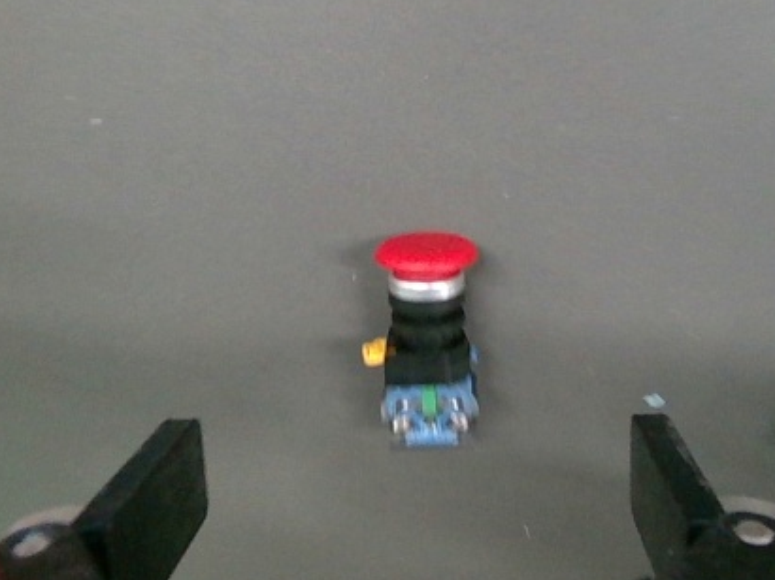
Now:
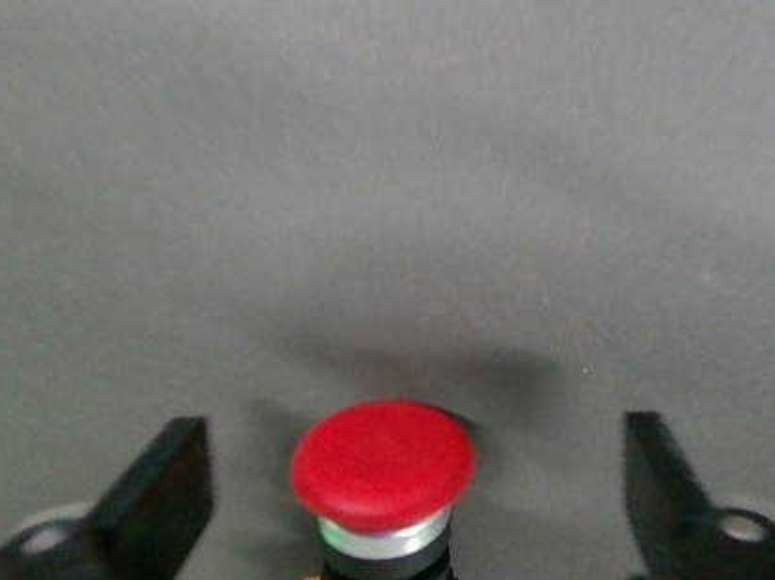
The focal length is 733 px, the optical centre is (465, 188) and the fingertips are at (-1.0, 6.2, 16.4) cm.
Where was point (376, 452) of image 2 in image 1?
[420, 246]
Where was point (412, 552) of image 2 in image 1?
[445, 299]
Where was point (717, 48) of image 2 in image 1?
out of view
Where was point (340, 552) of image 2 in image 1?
[404, 301]
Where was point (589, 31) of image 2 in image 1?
[468, 2]
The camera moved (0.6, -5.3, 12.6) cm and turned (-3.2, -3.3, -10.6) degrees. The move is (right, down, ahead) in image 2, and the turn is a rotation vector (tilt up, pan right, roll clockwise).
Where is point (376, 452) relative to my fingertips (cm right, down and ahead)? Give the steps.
In image 1: (420, 246)
Lens distortion: small
Corrected for the turn = (420, 246) rotated by (3.2, 3.3, 10.6) degrees = (456, 200)
Parallax in y = 200 - 452 = -252 px
Pixels from centre = 200 - 188 = 12 px
Depth = (focal length * move down - pixels from centre * move ahead) / parallax = (733 * (-5.3) - 12 * 12.6) / (-252) = (-3884.9 - 151.2) / (-252) = -4036.1 / (-252) = 16.0 cm
Right of the camera = (x - centre x) * depth / focal length = (376 - 465) * 16.0 / 733 = -1.9 cm
Down from the camera = (y - centre y) * depth / focal length = (452 - 188) * 16.0 / 733 = 5.8 cm
Offset = (right, down, depth) - fingertips = (-1.9, 5.8, 16.0) - (-1.0, 6.2, 16.4) = (-0.9, -0.4, -0.4) cm
Between the fingers? yes
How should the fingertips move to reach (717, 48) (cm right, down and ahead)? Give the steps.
In image 1: out of view, so can't triangulate
Depth by eye: about 15.4 cm
Right of the camera = (x - centre x) * depth / focal length = (717 - 465) * 15.4 / 733 = 5.3 cm
Down from the camera = (y - centre y) * depth / focal length = (48 - 188) * 15.4 / 733 = -2.9 cm
Offset = (right, down, depth) - fingertips = (5.3, -2.9, 15.4) - (-1.0, 6.2, 16.4) = (6.3, -9.1, -1.0) cm
Between the fingers? no
